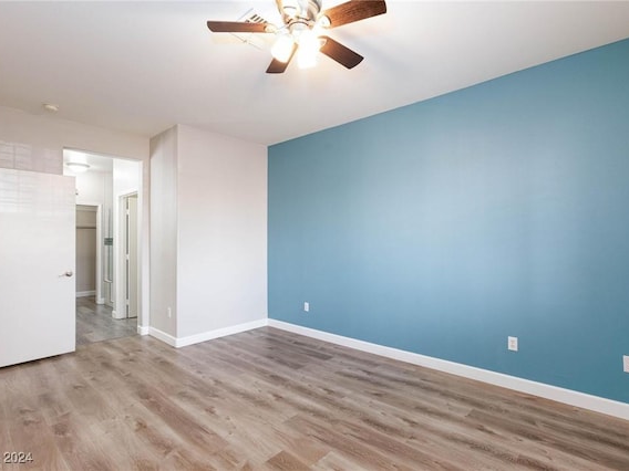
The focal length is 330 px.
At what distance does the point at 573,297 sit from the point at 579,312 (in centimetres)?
12

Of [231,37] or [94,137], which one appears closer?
[231,37]

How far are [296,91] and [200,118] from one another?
137 cm

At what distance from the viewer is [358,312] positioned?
3934mm

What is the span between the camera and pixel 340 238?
414 cm

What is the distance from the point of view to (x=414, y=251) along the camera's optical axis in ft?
11.3

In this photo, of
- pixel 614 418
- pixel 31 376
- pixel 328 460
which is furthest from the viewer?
pixel 31 376

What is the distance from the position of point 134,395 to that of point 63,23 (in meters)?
2.84

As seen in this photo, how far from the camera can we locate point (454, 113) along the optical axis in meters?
3.16

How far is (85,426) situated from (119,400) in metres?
0.37

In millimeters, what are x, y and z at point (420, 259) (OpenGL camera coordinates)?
(1117, -252, -3388)

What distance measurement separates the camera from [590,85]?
2.46 m

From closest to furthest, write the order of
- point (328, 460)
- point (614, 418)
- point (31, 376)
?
point (328, 460) → point (614, 418) → point (31, 376)

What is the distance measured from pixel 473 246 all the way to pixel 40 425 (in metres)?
3.75

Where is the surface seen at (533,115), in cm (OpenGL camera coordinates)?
(187, 102, -272)

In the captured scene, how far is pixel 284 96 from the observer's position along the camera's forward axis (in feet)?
10.8

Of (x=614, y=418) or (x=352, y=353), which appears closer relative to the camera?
(x=614, y=418)

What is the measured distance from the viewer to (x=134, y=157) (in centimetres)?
455

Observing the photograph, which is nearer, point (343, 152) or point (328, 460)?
point (328, 460)

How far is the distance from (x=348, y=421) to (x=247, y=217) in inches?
126

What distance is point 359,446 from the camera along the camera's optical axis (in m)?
2.10

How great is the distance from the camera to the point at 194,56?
2.56 metres

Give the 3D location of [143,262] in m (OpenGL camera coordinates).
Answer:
(-2.36, -0.38, -4.59)
